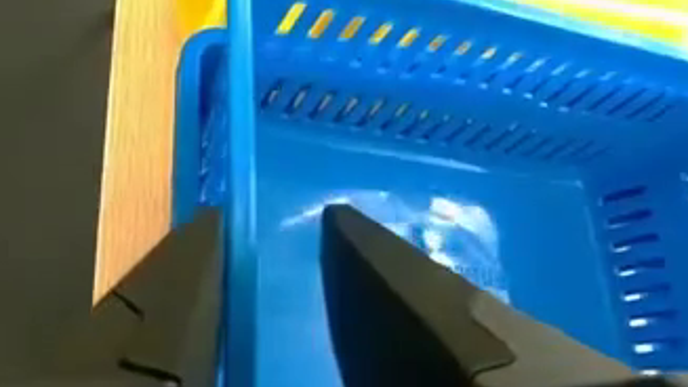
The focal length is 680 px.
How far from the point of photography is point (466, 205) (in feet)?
0.702

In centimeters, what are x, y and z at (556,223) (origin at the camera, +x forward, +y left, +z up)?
(22.8, -6.4, -0.9)

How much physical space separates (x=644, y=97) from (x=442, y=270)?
0.141 metres

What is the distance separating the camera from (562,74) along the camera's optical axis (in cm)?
18.9

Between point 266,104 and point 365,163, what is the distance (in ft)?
0.116

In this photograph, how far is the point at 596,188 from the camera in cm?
23.3

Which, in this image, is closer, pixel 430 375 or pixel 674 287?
pixel 430 375

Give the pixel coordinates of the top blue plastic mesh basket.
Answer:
(503, 207)

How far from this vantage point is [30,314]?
1.059ft

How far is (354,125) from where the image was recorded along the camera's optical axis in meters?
0.199

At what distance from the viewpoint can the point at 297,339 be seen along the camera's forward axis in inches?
6.94

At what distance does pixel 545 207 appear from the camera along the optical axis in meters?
0.228

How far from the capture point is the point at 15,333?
31.8 cm

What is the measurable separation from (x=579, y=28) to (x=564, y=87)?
0.023 m

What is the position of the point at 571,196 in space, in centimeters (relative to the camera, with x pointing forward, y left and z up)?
(23.3, -7.0, 0.0)

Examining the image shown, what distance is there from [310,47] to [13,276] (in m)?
0.234

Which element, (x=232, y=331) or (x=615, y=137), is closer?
(x=232, y=331)

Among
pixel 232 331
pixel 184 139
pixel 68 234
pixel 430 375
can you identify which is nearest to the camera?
pixel 430 375
